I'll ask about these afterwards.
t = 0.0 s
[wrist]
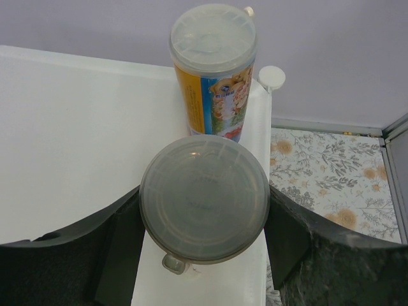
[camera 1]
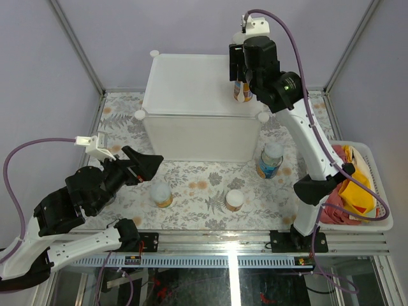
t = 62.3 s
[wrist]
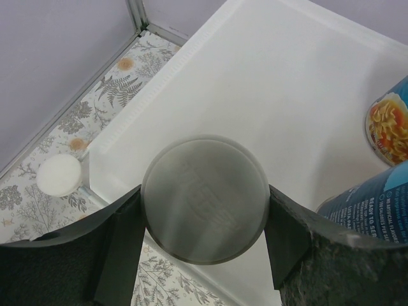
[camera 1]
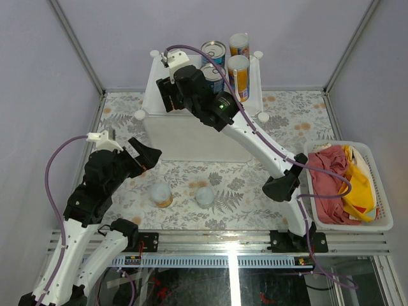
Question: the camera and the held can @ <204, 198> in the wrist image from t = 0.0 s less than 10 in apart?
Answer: Yes.

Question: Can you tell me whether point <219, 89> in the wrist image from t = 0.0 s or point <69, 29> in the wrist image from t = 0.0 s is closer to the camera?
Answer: The closer one is point <219, 89> in the wrist image from t = 0.0 s.

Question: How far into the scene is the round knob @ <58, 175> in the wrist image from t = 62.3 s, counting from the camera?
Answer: Around 7.9 in.

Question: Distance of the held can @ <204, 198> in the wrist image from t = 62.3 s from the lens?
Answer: It's about 5.1 in away.

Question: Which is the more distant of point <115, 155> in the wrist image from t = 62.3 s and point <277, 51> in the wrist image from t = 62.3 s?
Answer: I'd go with point <277, 51> in the wrist image from t = 62.3 s.

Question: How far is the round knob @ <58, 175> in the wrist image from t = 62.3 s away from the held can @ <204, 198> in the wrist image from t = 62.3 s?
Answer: My estimate is 5.4 in.

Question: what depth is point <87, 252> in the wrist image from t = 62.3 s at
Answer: It's 2.7 in away.

